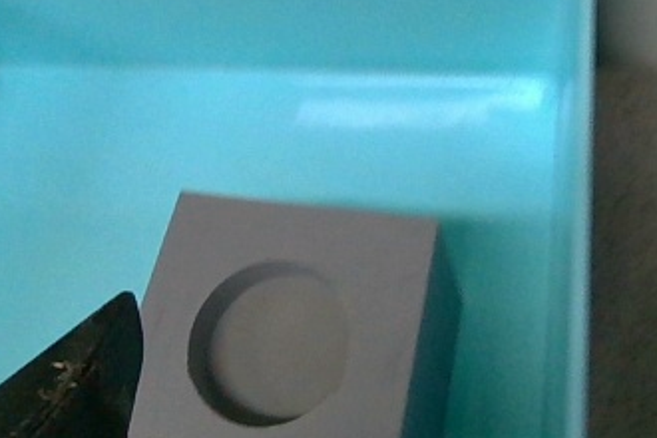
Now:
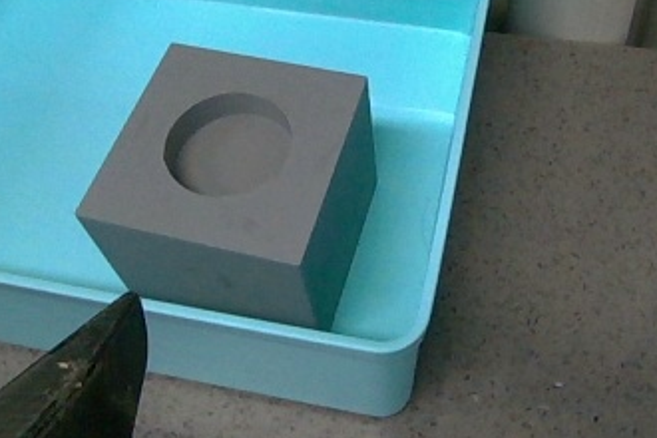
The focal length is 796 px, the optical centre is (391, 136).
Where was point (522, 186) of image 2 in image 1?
[647, 287]
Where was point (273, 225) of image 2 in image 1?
out of view
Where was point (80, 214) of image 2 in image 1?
out of view
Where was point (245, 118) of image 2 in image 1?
[289, 287]
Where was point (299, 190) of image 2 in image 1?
[370, 409]
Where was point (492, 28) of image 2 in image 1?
hidden
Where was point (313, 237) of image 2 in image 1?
out of view
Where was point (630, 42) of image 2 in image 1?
out of view
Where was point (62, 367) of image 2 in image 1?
on the gripper
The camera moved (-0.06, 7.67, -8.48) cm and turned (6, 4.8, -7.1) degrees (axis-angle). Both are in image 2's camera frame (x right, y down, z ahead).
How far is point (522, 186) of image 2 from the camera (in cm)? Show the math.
In image 1: (647, 287)
Lens distortion: small
With the camera's turn undone = (647, 287) rotated by (-6, -4.8, 7.1) degrees = (556, 398)
Shift in y = 398 - 186 = 212 px
Pixels from centre = 398 - 136 = 262 px
Depth = (focal length · move down - pixels from centre · move ahead) / shift = (796 · 7.67 - 262 · (-8.48)) / 212 = (6105.32 - (-2221.76)) / 212 = 8327.08 / 212 = 39.3 cm
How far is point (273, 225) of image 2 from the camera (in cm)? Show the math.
In image 1: out of view, so can't triangulate
Estimated depth ≈ 28.7 cm
